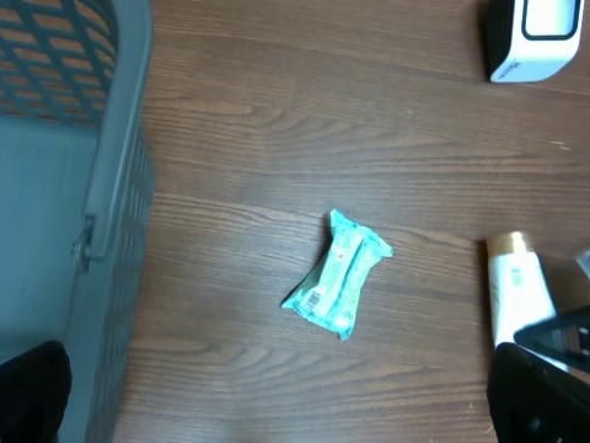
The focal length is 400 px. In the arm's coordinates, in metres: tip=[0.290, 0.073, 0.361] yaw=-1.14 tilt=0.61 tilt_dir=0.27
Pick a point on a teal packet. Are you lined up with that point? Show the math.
Teal packet: at (325, 297)
Spot straight below the gripper: (234, 298)
Offset right in the image ≈ 0.099 m
Offset up in the image ≈ 0.004 m
Image right, in the arm's axes = (cos(yaw), sin(yaw)) = (cos(-1.14), sin(-1.14)) = (0.418, -0.909)
Image up, in the arm's axes = (-sin(yaw), cos(yaw)) = (0.909, 0.418)
Move = offset right · image right + offset up · image up = 0.099 · (0.418, -0.909) + 0.004 · (0.909, 0.418) = (0.045, -0.088) m
Target = tip + move = (0.290, 0.073) + (0.045, -0.088) = (0.335, -0.015) m
Distance to move = √(0.045² + (-0.088)²) = 0.099 m
Lined up (within 0.02 m)? 0.099 ≥ 0.02, so no
